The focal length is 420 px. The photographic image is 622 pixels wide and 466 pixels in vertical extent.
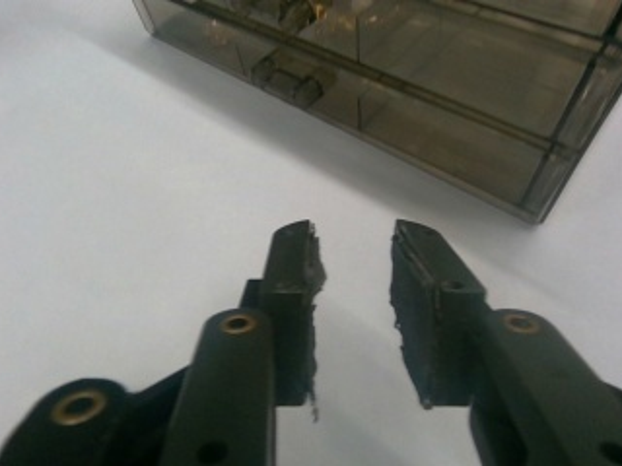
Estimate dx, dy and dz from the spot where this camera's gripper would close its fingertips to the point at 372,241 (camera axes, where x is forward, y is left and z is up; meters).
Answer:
(0.048, -0.012, 0.003)

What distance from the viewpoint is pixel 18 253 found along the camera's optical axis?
181 mm

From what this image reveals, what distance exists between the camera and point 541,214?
147 mm

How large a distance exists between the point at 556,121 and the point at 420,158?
56 mm

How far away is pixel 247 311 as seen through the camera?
0.244ft

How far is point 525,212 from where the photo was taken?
15.1 centimetres

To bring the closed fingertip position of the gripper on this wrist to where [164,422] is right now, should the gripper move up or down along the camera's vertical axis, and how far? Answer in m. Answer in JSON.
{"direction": "down", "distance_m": 0.022}

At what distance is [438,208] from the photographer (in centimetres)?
16.3

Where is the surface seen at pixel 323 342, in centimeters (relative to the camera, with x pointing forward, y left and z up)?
(14.3, -0.4, -3.7)

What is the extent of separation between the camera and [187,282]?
16.2 centimetres

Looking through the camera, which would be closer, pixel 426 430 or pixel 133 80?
pixel 426 430

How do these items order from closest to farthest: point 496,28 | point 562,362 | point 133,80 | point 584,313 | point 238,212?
point 562,362, point 496,28, point 584,313, point 238,212, point 133,80

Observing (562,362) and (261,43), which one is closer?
(562,362)

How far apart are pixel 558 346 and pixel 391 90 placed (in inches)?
4.51

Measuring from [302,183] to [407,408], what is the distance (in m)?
0.096

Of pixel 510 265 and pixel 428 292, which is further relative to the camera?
pixel 510 265

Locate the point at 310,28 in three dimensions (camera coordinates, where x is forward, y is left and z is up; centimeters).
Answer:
(15.9, 0.0, 7.7)

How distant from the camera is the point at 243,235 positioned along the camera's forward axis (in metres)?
0.170

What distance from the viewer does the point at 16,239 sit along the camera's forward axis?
185mm

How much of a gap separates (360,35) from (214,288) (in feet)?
0.345

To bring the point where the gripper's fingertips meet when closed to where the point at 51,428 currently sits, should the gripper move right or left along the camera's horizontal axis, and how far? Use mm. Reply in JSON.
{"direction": "left", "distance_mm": 43}

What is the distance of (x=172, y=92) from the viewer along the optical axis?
222 mm

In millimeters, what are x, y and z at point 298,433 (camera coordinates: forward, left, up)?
(129, 4, -62)

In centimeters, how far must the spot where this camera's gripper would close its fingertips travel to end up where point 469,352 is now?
4.5

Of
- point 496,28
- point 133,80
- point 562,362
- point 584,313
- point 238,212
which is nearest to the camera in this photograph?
point 562,362

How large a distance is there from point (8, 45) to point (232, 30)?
0.173m

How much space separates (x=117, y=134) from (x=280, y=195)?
0.096 meters
